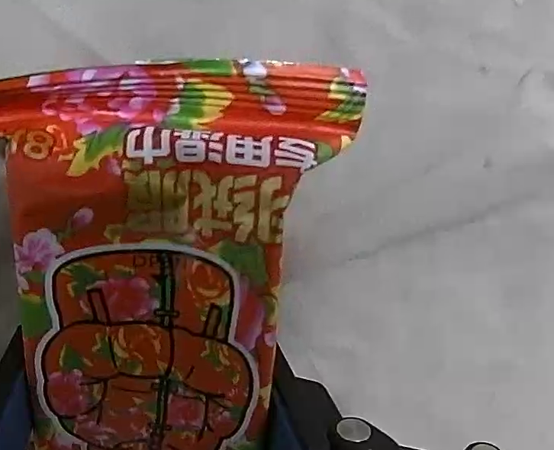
the surface at [62, 20] to the red floral pack at [162, 303] dist - 6.6 centimeters
the surface at [116, 41] camera distance - 9.5 centimeters
depth of the surface at [246, 325] - 8.7 centimeters
camera-to-red floral pack at [162, 303] distance - 8.4 centimeters
